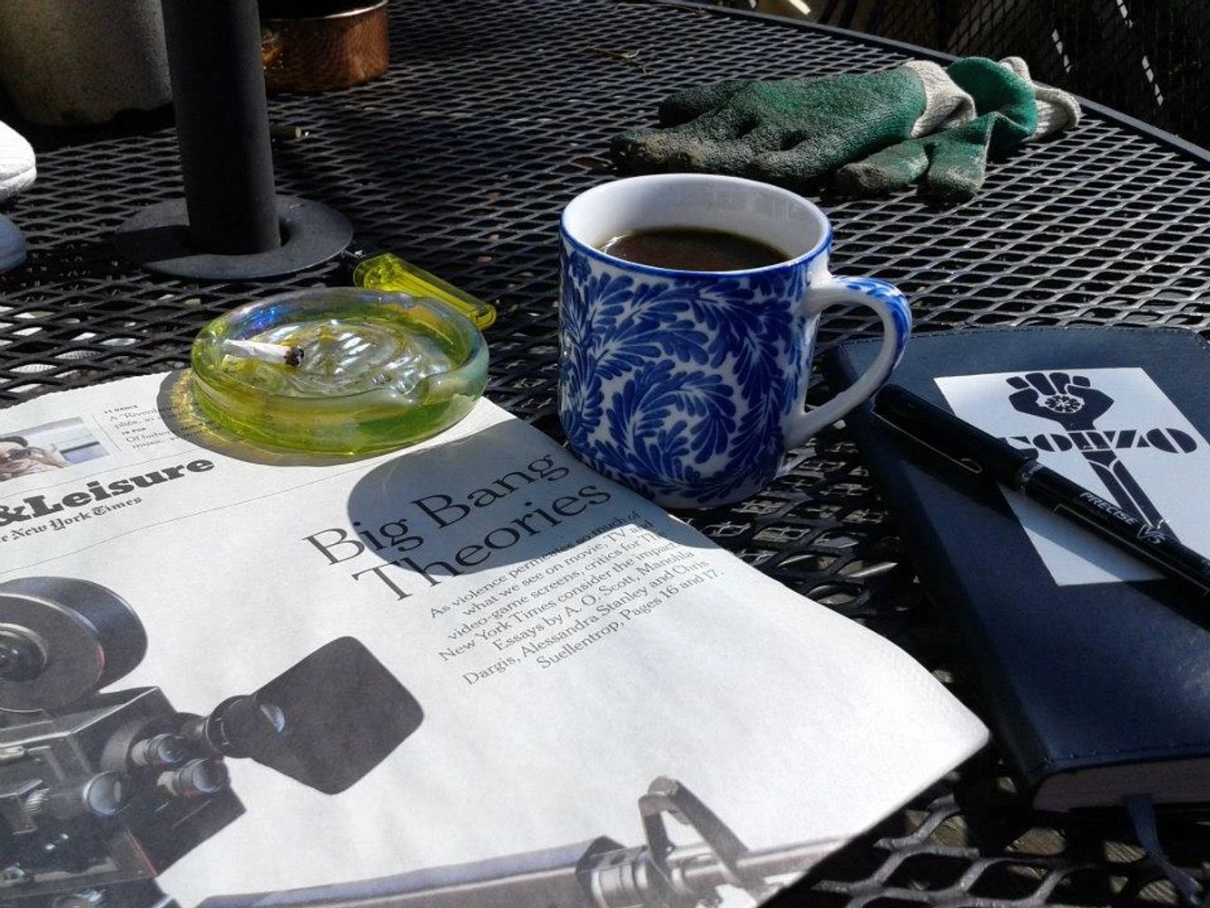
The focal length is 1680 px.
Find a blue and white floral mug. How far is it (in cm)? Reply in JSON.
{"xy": [702, 338], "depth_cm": 51.6}
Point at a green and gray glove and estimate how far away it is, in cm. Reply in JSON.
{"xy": [843, 127], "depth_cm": 76.5}
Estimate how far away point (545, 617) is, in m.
0.486
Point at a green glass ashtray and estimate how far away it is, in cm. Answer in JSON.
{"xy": [339, 370], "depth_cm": 57.6}
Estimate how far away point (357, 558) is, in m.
0.504
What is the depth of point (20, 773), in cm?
43.4
